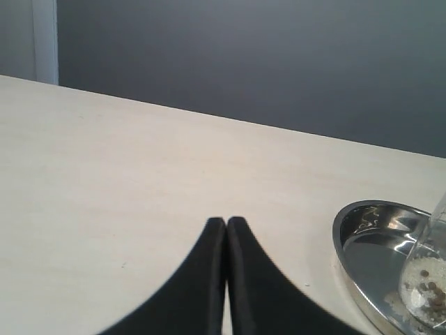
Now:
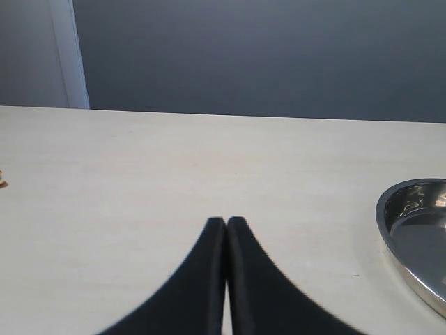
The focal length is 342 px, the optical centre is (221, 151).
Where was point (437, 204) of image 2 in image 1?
[389, 226]
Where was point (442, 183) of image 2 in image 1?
[395, 207]
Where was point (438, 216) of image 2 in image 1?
[389, 238]
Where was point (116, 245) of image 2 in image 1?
[73, 230]
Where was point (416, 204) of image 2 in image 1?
[370, 224]
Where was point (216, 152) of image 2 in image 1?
[187, 149]
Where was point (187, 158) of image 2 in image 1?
[157, 151]
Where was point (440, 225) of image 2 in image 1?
[389, 246]
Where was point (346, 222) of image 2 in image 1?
[304, 233]
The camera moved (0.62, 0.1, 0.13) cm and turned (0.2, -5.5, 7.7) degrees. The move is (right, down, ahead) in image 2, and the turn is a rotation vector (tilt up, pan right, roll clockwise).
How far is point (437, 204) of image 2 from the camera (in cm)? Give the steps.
Same point in image 1: (389, 226)
Lens distortion: small
Without the rotation = (389, 226) rotated by (-0.2, 5.5, -7.7) degrees = (441, 205)
Disparity in x = 441 - 437 = 4 px, too small to triangulate
Depth ≈ 43.7 cm
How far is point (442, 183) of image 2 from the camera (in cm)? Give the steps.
Same point in image 1: (395, 207)
Lens distortion: small
Without the rotation = (395, 207) rotated by (-0.2, 5.5, -7.7) degrees = (445, 184)
Disparity in x = 445 - 442 = 3 px, too small to triangulate
Depth ≈ 43.9 cm
